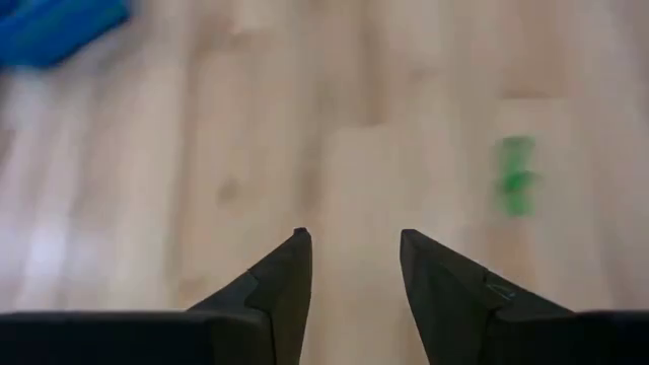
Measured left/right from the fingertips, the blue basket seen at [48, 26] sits 26.9 cm to the left.
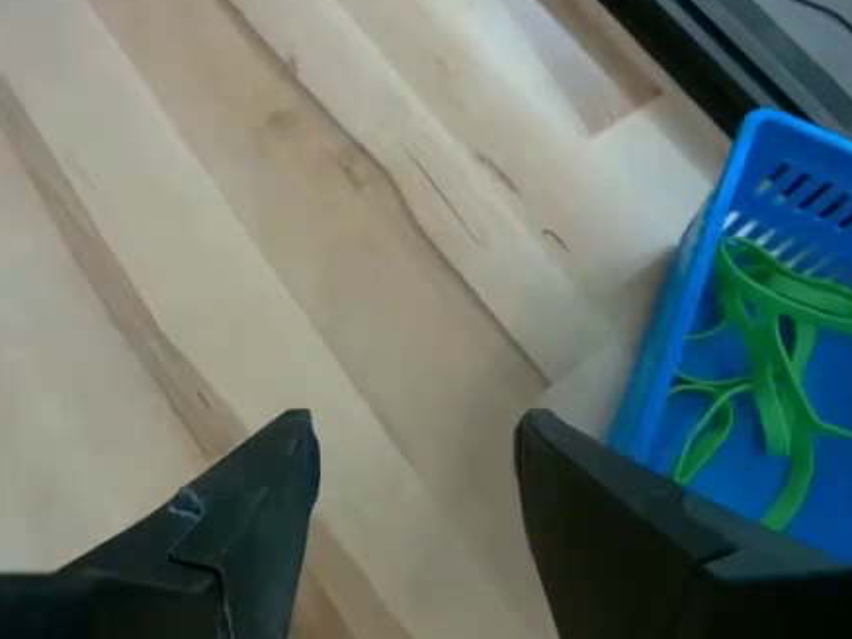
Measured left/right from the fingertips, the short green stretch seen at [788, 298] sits 13.7 cm to the right.
